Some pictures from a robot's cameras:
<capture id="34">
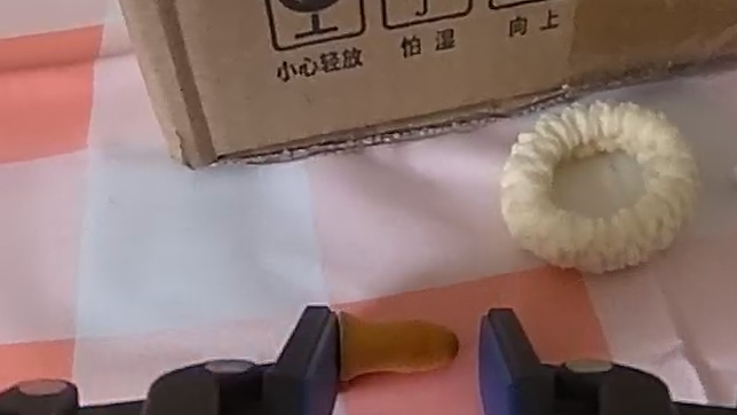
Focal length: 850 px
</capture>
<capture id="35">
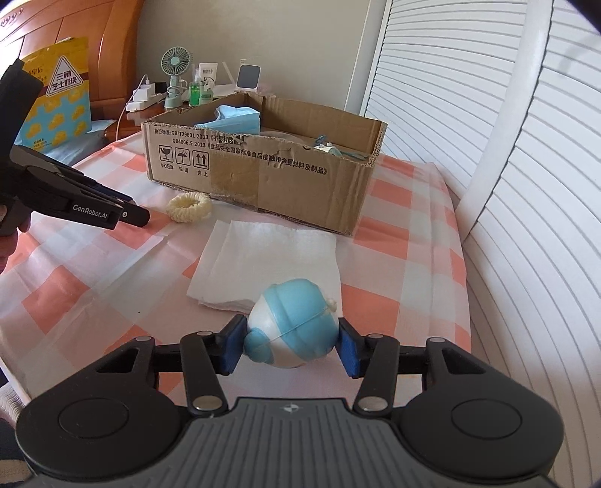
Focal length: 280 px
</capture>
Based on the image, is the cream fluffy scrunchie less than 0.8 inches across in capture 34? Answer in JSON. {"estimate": false}
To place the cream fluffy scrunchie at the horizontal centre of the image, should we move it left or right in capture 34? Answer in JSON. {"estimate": "left"}
